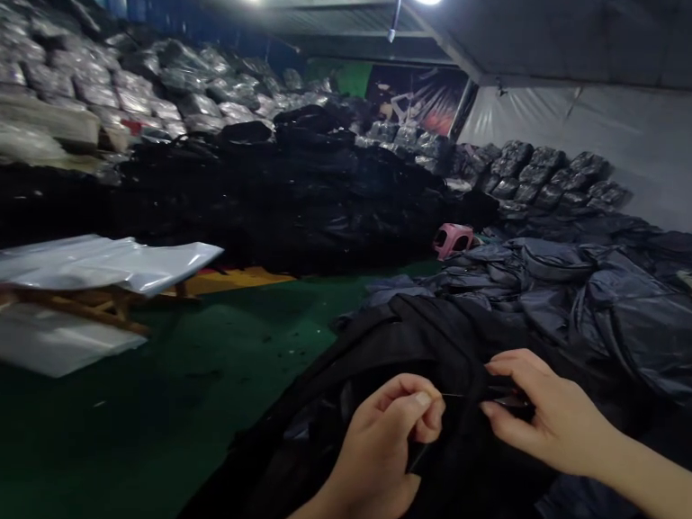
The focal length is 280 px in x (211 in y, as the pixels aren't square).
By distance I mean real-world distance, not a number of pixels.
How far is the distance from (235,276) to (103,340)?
701mm

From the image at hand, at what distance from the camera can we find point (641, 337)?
69.9 centimetres

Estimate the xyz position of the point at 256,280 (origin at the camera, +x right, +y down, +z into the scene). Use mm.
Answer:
(-500, 176, 1948)

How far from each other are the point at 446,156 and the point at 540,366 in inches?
207.89

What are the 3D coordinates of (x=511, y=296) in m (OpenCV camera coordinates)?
(0.840, 0.252, 1.298)

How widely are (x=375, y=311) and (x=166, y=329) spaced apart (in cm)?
118.8

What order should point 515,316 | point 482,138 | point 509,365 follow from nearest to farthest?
point 509,365 → point 515,316 → point 482,138

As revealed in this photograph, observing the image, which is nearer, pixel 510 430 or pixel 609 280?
pixel 510 430

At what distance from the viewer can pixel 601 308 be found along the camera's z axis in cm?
84.4

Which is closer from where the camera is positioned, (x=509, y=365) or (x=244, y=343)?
(x=509, y=365)

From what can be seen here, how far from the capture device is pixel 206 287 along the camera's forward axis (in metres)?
1.705

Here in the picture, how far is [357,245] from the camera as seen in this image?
200.7 cm

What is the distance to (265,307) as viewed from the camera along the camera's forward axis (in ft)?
5.114

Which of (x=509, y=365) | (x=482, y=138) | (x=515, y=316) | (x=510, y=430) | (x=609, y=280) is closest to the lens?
(x=510, y=430)

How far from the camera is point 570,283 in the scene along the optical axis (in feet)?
3.730

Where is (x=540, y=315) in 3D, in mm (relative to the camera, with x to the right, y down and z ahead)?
(837, 331, 1058)

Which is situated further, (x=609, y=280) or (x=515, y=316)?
(x=515, y=316)

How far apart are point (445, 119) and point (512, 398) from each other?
641.6cm

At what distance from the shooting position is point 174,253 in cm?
141.2

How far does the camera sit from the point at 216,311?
59.80 inches

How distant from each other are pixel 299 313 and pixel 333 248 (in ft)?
2.215

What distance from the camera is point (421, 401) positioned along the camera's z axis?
198 millimetres

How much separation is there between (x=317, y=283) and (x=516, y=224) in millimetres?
2992
